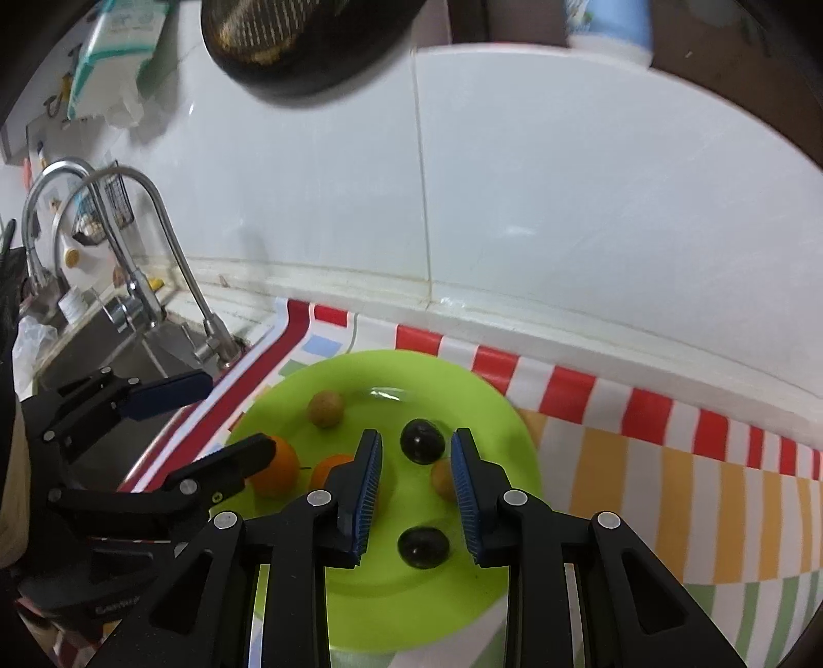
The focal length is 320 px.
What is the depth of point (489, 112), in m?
0.15
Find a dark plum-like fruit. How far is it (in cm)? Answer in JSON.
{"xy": [421, 441], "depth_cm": 19.0}
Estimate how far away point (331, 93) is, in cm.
17.2
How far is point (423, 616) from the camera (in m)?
0.12
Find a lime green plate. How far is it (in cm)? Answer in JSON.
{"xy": [384, 606], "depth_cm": 12.9}
